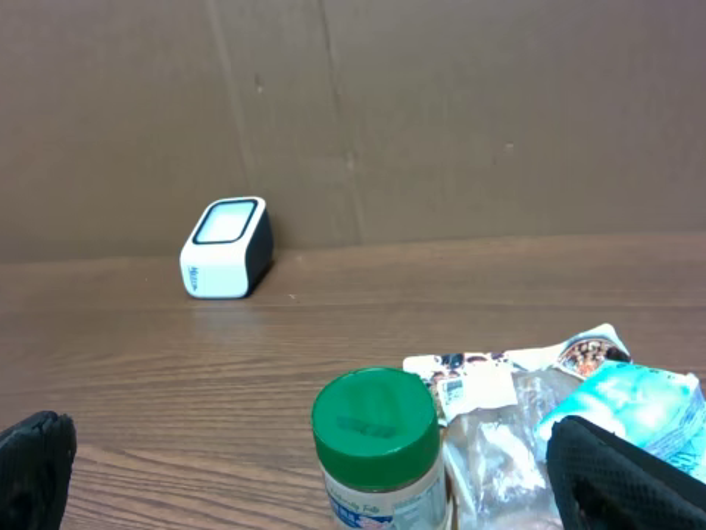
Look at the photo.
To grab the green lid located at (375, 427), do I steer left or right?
right
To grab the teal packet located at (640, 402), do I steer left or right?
right
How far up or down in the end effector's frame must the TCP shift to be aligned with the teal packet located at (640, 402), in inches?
down 3.6 in
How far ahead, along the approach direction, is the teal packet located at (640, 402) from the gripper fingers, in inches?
4.5 in
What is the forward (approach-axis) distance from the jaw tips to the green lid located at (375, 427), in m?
0.108 m
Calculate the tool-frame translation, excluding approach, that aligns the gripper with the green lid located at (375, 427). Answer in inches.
right 1.0 in and down 3.9 in
